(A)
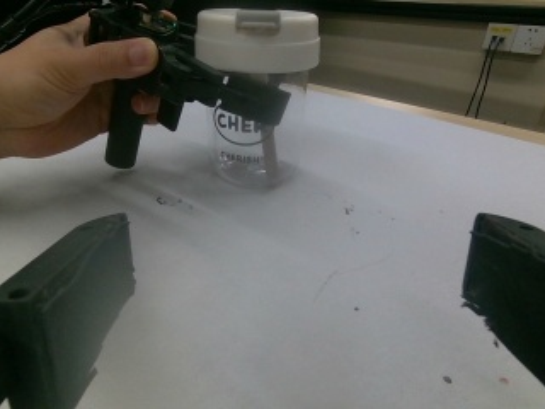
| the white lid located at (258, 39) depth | 0.213 meters |
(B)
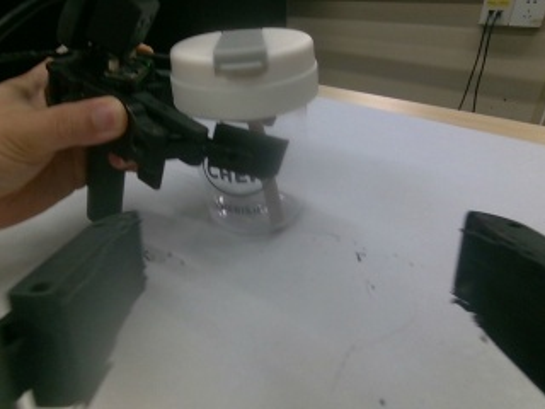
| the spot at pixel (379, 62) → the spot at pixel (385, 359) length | 1.502 meters |
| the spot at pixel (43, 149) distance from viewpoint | 0.175 meters |
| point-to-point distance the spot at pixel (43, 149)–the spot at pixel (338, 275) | 0.166 meters |
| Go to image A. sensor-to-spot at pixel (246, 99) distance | 0.222 meters |
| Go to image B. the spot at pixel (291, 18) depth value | 1.575 meters |
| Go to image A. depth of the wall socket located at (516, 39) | 1.198 meters |
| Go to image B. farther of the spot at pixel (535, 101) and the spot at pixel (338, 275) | the spot at pixel (535, 101) |
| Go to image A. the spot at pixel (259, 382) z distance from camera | 0.146 meters |
